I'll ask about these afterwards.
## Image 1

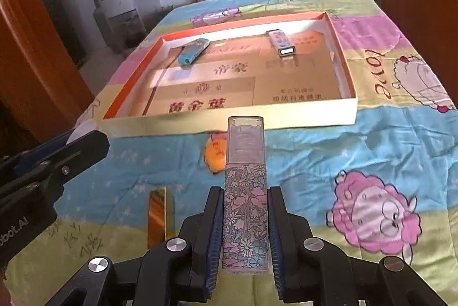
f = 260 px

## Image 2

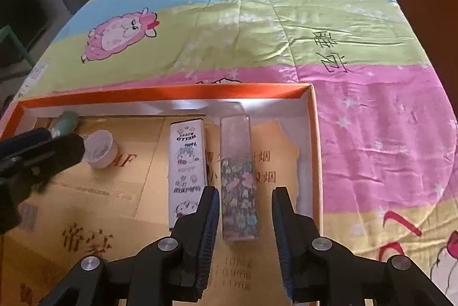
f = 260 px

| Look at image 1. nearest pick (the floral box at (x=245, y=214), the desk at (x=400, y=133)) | the floral box |
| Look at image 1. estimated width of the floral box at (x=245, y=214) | 1.9 centimeters |
